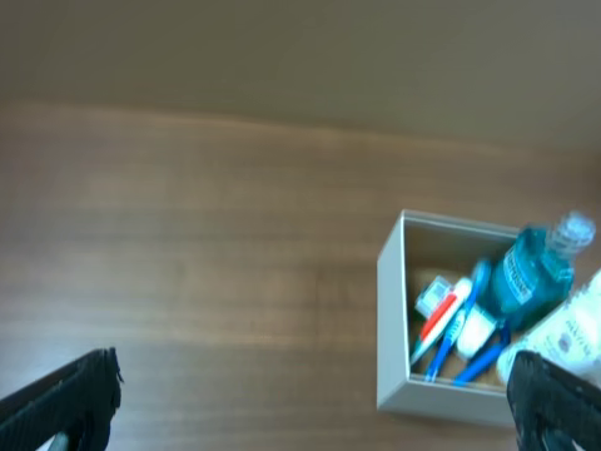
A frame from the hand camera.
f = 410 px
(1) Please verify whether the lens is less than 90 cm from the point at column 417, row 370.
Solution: Yes
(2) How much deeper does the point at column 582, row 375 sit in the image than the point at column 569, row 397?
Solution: Around 27.6 cm deeper.
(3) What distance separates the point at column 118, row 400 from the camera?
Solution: 9.8 cm, roughly.
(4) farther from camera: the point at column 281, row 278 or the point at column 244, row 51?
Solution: That would be the point at column 244, row 51.
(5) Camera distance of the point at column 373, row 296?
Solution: Looks like 50.2 cm.
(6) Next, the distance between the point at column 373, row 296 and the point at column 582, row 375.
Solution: I'd say 22.7 cm.
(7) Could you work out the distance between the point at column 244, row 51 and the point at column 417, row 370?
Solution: Best guess: 47.9 cm.
